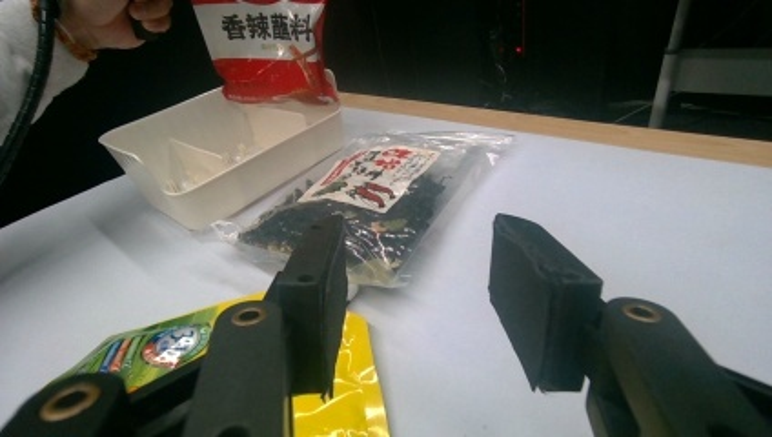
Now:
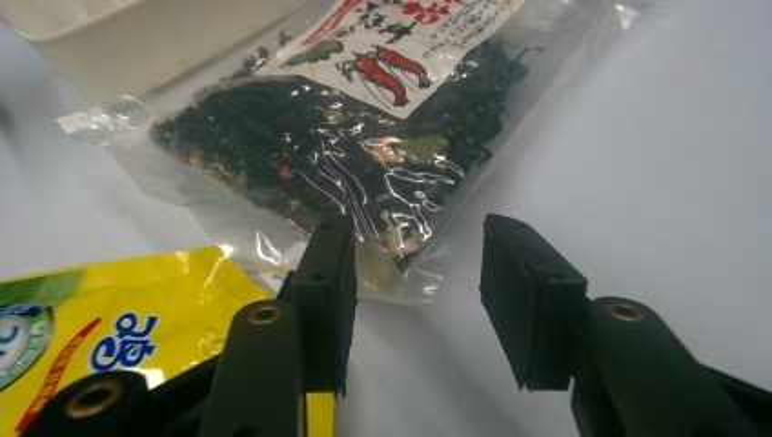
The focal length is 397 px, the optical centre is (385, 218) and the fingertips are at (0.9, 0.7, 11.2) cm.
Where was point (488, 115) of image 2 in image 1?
[425, 208]
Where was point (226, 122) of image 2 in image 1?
[290, 224]
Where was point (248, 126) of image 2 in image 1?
[302, 225]
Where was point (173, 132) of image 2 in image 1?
[254, 234]
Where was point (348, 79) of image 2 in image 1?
[353, 198]
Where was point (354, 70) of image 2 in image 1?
[355, 193]
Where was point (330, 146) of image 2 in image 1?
[349, 228]
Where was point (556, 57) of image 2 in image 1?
[459, 180]
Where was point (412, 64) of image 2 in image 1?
[384, 188]
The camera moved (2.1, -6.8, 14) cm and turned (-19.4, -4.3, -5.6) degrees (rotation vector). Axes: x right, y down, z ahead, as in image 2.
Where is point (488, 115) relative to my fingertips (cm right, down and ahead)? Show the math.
Same point in image 1: (425, 208)
Lens distortion: small
Without the rotation = (425, 208) rotated by (19.4, 4.3, 5.6) degrees = (467, 72)
Parallax in y = 72 - 115 = -43 px
Pixels from centre = 72 - 218 = -146 px
Depth = (focal length * move down - pixels from centre * move ahead) / parallax = (397 * (-6.8) - (-146) * 14) / (-43) = (-2699.6 - (-2044)) / (-43) = -655.6 / (-43) = 15.2 cm
Right of the camera = (x - centre x) * depth / focal length = (488 - 385) * 15.2 / 397 = 3.9 cm
Down from the camera = (y - centre y) * depth / focal length = (115 - 218) * 15.2 / 397 = -3.9 cm
From the fingertips = (right, down, depth) - fingertips = (3.9, -3.9, 15.2) - (0.9, 0.7, 11.2) = (3.0, -4.6, 4.0) cm
Between the fingers? no
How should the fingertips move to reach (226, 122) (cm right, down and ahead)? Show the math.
Same point in image 1: (290, 224)
Lens distortion: small
Without the rotation = (290, 224) rotated by (19.4, 4.3, 5.6) degrees = (323, 78)
Parallax in x = 323 - 226 = 97 px
Pixels from centre = 323 - 385 = -62 px
Depth = (focal length * move right - pixels from centre * move ahead) / parallax = (397 * 2.1 - (-62) * 14) / 97 = (833.7 - (-868)) / 97 = 1701.7 / 97 = 17.5 cm
Right of the camera = (x - centre x) * depth / focal length = (226 - 385) * 17.5 / 397 = -7.0 cm
Down from the camera = (y - centre y) * depth / focal length = (122 - 218) * 17.5 / 397 = -4.2 cm
From the fingertips = (right, down, depth) - fingertips = (-7.0, -4.2, 17.5) - (0.9, 0.7, 11.2) = (-7.9, -4.9, 6.3) cm
Between the fingers? no
